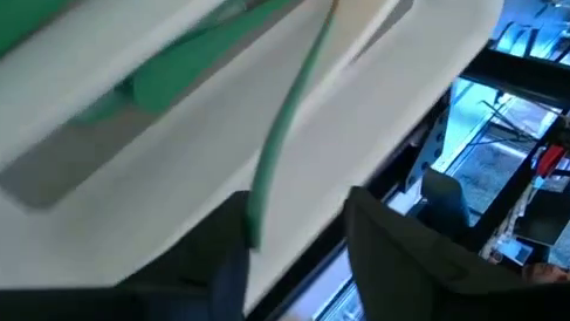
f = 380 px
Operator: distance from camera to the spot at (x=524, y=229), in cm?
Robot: 175.0 cm.
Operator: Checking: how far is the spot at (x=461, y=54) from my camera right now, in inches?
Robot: 8.5 in.
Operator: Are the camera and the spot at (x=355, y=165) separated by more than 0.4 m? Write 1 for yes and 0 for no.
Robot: 0
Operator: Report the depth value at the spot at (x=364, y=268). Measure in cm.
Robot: 9.1 cm.
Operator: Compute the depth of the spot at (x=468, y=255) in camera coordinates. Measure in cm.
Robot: 7.1 cm.
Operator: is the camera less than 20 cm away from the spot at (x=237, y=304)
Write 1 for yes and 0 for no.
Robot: 1
